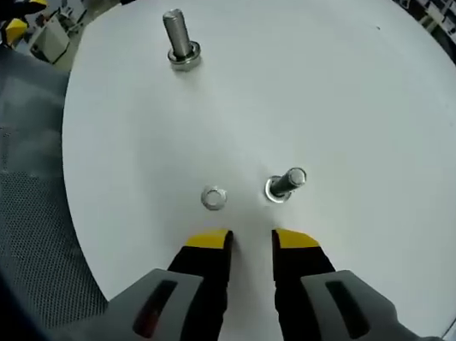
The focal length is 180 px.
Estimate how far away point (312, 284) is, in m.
0.05
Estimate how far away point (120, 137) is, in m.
0.15
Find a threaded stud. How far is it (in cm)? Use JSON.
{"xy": [181, 38], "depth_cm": 14.2}
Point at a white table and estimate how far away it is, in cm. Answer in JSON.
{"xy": [325, 84], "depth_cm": 17.4}
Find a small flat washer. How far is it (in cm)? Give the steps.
Pixel: (213, 197)
Edges: (202, 192), (225, 204)
Apparent span = √((225 - 202)² + (204 - 192)²) = 26 px
True span ≈ 2.0 cm
Distance = focal length · true span / apparent span = 180 · 2.0 / 26 = 13.8 cm
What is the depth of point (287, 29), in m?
0.21
